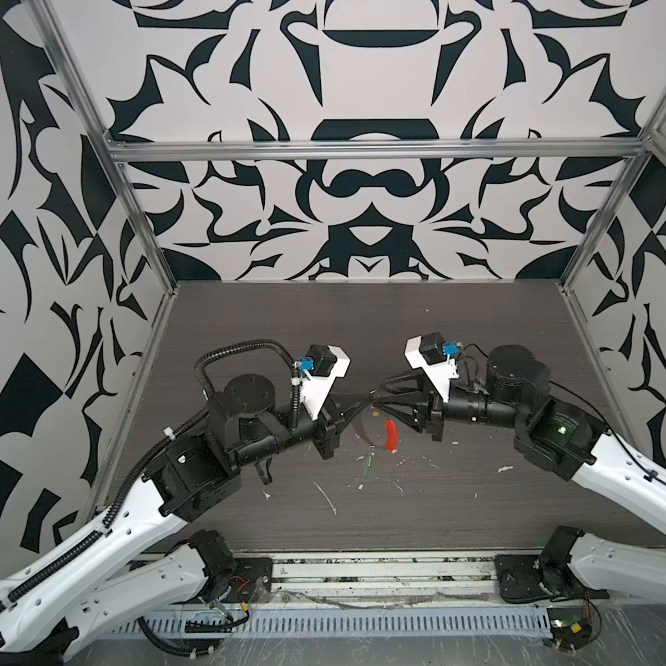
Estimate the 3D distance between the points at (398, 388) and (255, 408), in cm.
25.0
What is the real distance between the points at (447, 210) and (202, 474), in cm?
89.5
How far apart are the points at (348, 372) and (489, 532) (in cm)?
51.2
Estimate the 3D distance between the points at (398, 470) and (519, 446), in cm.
40.6
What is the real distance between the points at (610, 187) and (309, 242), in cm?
77.5
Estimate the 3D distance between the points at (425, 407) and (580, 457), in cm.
18.4
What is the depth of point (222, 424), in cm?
43.7
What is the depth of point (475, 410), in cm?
55.4
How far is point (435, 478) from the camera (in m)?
0.882
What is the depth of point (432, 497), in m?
0.850
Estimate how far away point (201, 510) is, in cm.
48.6
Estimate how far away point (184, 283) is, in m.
1.263
